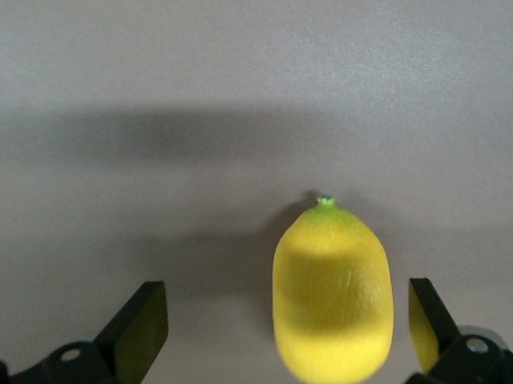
- gripper axis vs the lemon at [332, 298]: inside 1 centimetre?
- nope
- How far must the jaws travel forward to reach the level of the lemon at [332, 298]?
- 1.4 centimetres
